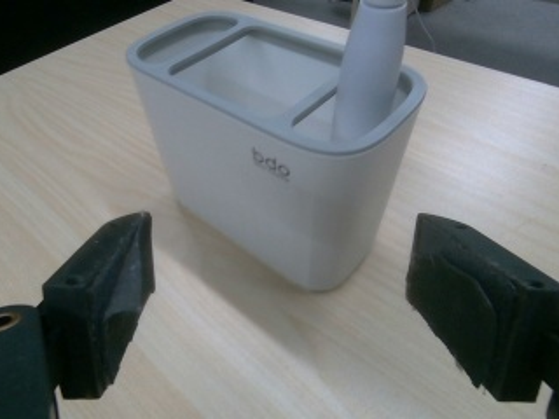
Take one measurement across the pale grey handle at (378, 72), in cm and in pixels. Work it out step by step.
Physical size: about 2.3 cm
Endpoints: (341, 65), (399, 76)
Size in pixels = sqrt((399 - 341)^2 + (76 - 65)^2) = 59 px
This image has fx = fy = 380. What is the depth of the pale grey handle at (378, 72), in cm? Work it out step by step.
Depth = focal length * physical size / size in pixels = 380 * 2.3 / 59 = 14.8 cm
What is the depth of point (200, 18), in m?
0.231
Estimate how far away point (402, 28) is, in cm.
13.8
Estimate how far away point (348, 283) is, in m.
0.231
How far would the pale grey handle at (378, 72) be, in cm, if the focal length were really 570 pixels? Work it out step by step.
Depth = focal length * physical size / size in pixels = 570 * 2.3 / 59 = 22.2 cm
